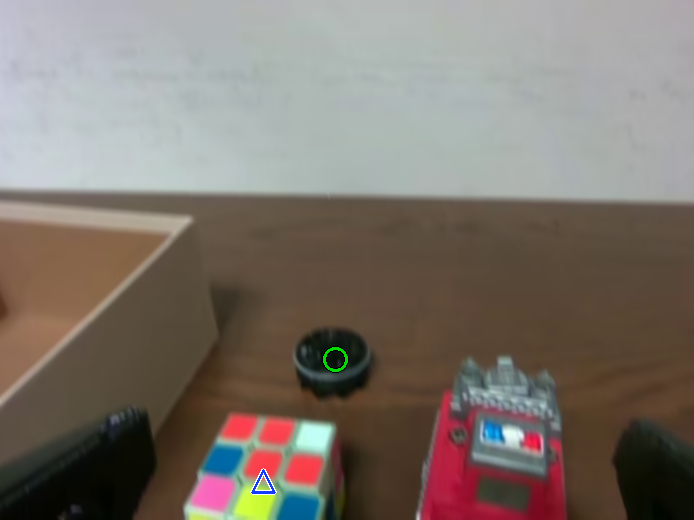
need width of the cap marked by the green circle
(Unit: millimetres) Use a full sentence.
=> The width of the cap marked by the green circle is 51 mm.
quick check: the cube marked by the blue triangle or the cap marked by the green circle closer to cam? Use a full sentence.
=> Checking the cube marked by the blue triangle against the cap marked by the green circle, the one with less depth is the cube.
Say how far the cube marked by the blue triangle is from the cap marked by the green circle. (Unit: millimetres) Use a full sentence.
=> Between the cube marked by the blue triangle and the cap marked by the green circle, the distance is 132 mm.
